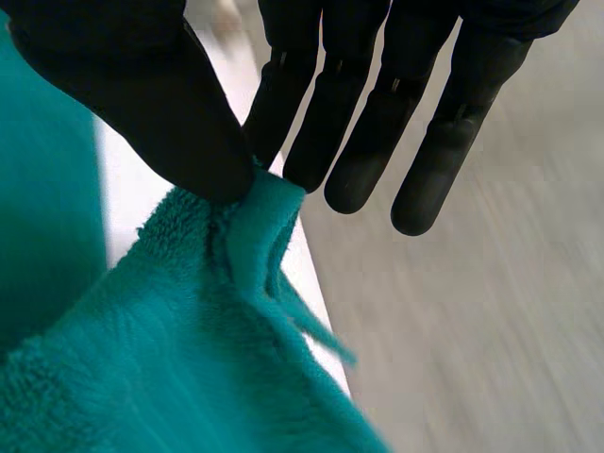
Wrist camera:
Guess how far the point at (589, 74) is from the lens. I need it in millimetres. Its depth is about 565 millimetres.
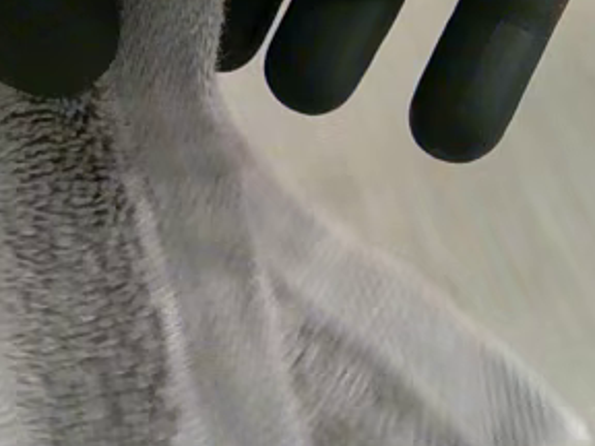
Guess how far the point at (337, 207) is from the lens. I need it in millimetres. Its depth is about 667 millimetres.
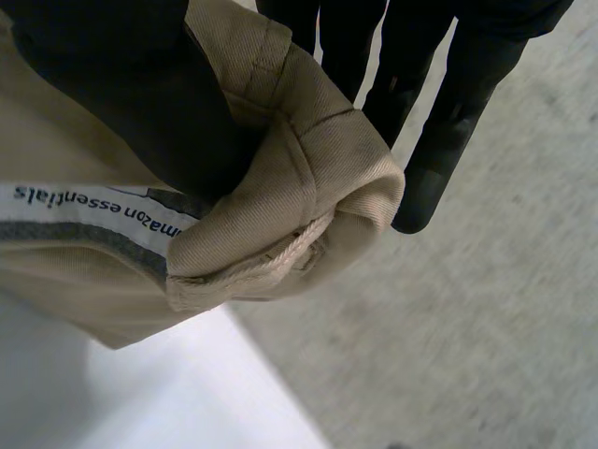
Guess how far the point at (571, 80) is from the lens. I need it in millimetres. Its depth is about 517 millimetres.
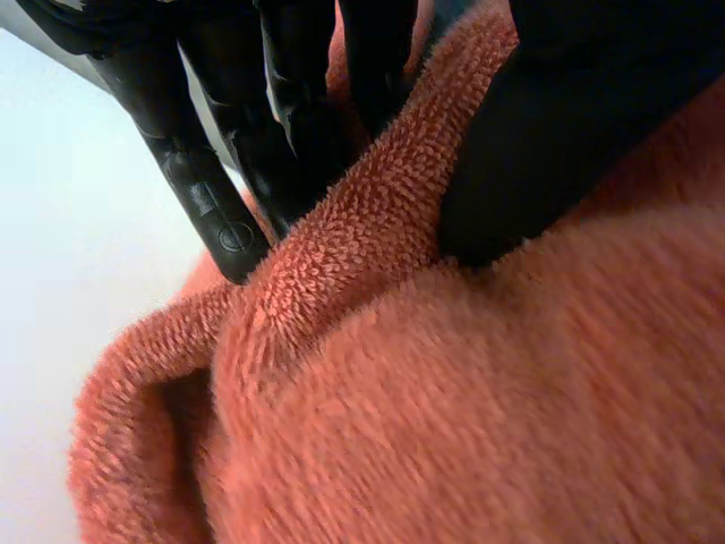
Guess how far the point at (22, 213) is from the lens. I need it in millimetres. Its depth is about 396 millimetres.
